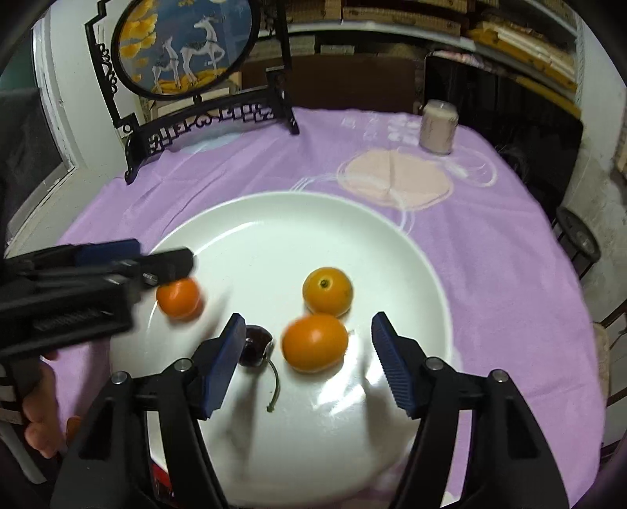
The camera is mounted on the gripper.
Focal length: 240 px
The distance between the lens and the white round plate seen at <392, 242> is 189 mm.
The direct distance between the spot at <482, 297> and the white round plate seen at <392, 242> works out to 100 mm.
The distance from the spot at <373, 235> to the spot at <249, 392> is 157 mm.
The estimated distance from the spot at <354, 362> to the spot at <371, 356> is 12 mm.
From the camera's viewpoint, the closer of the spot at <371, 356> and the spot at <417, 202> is the spot at <371, 356>.
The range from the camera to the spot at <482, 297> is 172 mm.
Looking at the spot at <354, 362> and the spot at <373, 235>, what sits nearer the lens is the spot at <354, 362>.
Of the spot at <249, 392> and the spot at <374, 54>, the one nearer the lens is the spot at <249, 392>.
